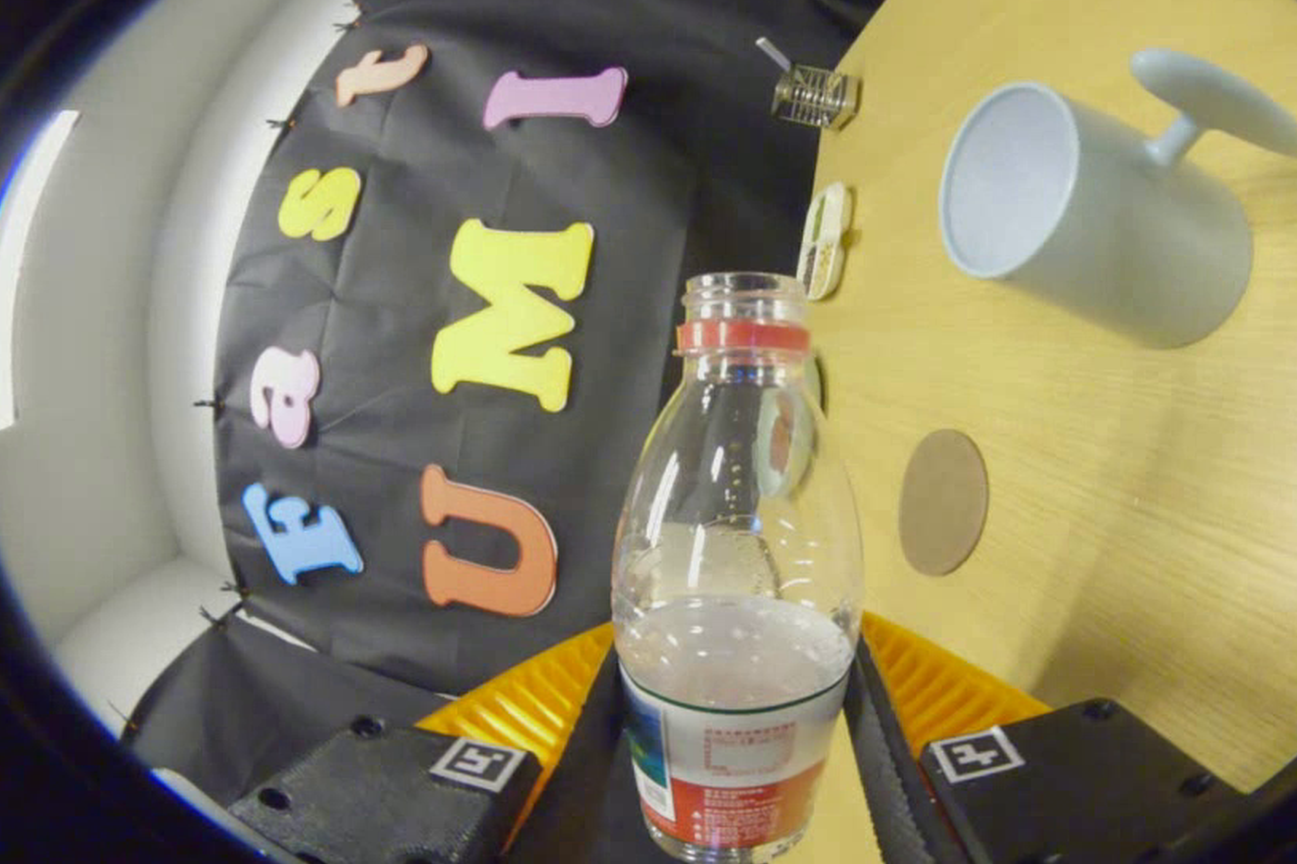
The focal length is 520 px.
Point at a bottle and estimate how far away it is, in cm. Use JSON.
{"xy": [736, 549], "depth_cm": 10.0}
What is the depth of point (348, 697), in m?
0.730
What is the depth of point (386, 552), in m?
0.877
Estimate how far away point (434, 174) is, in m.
0.778
